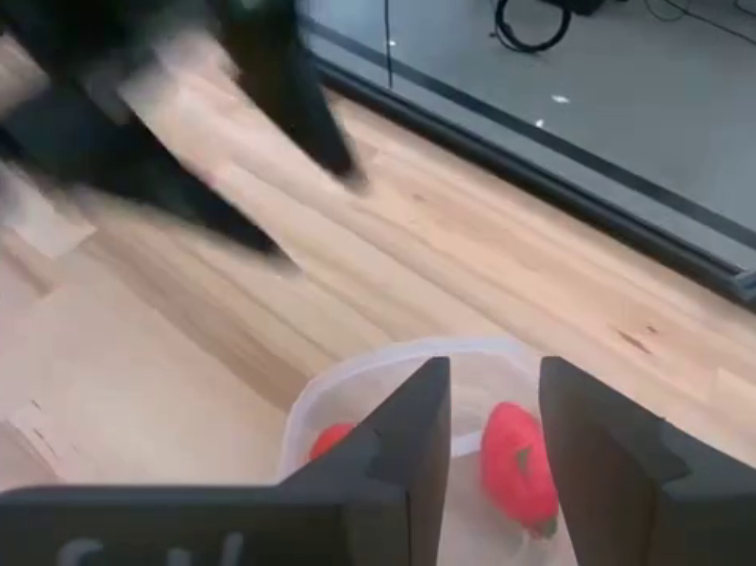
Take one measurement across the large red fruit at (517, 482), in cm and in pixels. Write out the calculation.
Real span ≈ 7.3 cm
Edges: (499, 405), (529, 530)
Span in pixels = √((529 − 499)² + (530 − 405)²) = 129 px
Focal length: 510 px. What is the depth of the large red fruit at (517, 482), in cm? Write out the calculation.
Distance = focal length × real span / span in pixels = 510 × 7.3 / 129 = 28.9 cm
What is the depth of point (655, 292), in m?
0.420
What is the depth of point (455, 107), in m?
1.872
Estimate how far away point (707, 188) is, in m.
1.736
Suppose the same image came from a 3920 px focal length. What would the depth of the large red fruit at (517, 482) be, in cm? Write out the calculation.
Distance = focal length × real span / span in pixels = 3920 × 7.3 / 129 = 221.8 cm
